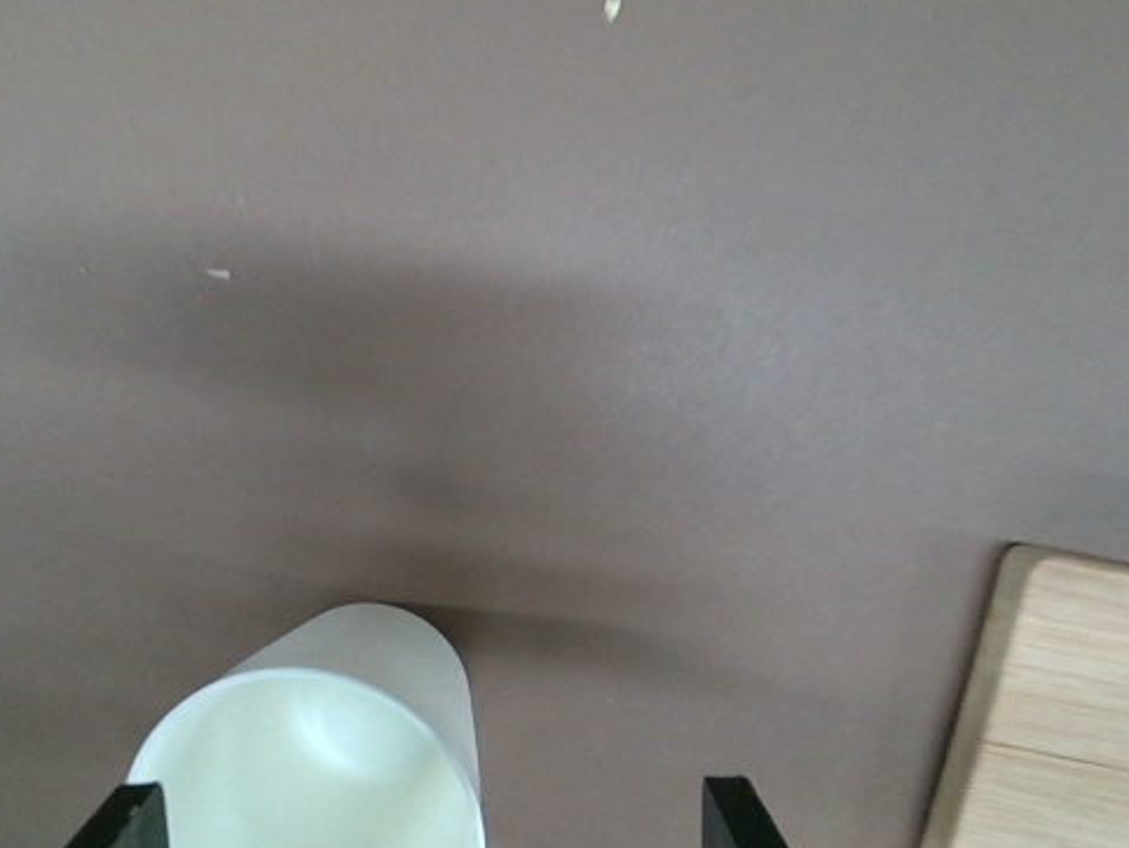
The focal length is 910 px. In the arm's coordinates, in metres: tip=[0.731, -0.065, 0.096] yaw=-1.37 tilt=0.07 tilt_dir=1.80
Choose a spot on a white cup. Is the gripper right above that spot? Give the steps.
White cup: pixel (315, 774)
Where the gripper would land: (451, 733)
Gap right in the image ≈ -0.046 m
Gap up in the image ≈ -0.037 m
Image right, in the arm's axes = (cos(yaw), sin(yaw)) = (cos(-1.37), sin(-1.37)) = (0.199, -0.980)
Image up, in the arm's axes = (-sin(yaw), cos(yaw)) = (0.980, 0.199)
Move = gap right * image right + gap up * image up = -0.046 * (0.199, -0.980) + (-0.037) * (0.980, 0.199) = (-0.045, 0.038) m
Goal = tip + move = (0.731, -0.065) + (-0.045, 0.038) = (0.686, -0.027) m
Length of the move = sqrt((-0.045)^2 + 0.038^2) = 0.059 m
Lined up (within 0.02 m)? 0.059 >= 0.02, so no
